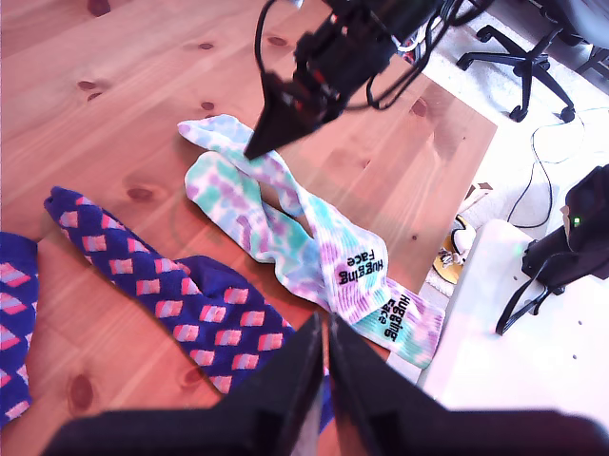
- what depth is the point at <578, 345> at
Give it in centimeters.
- Maybe 49.9 centimeters.
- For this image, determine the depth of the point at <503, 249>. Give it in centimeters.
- The camera is 54.6 centimeters from the point at <503, 249>.
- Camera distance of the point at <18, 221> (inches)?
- The camera is 14.9 inches from the point at <18, 221>.
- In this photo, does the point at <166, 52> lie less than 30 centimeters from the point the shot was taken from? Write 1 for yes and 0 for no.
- 0
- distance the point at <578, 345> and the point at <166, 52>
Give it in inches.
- It's about 23.8 inches.
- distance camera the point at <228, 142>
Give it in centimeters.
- 46.4 centimeters from the camera.
